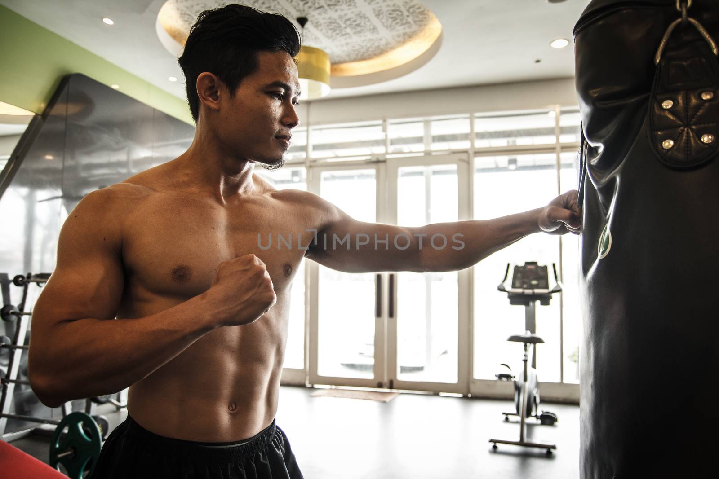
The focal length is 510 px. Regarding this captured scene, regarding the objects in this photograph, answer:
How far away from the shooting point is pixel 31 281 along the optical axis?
12.7ft

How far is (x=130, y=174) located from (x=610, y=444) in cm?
524

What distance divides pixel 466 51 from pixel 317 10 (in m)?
1.44

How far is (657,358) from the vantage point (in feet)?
2.06

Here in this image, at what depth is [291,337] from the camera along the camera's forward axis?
628 centimetres

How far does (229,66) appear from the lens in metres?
1.22

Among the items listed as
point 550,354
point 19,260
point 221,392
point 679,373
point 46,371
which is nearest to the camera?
point 679,373

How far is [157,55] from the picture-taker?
4.91 meters

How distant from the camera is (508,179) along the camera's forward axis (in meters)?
5.60

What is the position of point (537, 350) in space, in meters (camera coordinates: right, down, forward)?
(1.90, 1.18, 5.41)

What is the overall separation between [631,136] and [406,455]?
328cm

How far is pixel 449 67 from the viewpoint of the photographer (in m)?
5.16

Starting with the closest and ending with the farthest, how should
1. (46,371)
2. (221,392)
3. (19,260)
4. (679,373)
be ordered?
(679,373)
(46,371)
(221,392)
(19,260)

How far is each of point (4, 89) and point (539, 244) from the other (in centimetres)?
508

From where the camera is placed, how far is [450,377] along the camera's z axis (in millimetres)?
5582

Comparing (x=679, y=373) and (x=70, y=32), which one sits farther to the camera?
(x=70, y=32)

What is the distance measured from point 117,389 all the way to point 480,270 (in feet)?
16.3

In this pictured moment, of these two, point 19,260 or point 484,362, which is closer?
point 19,260

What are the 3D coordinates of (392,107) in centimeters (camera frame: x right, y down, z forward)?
(39, -155, 598)

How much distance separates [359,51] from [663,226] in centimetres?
525

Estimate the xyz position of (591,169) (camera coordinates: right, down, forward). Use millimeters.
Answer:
(362, -109, 794)

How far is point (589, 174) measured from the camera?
2.61 feet

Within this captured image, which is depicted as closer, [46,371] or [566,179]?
[46,371]
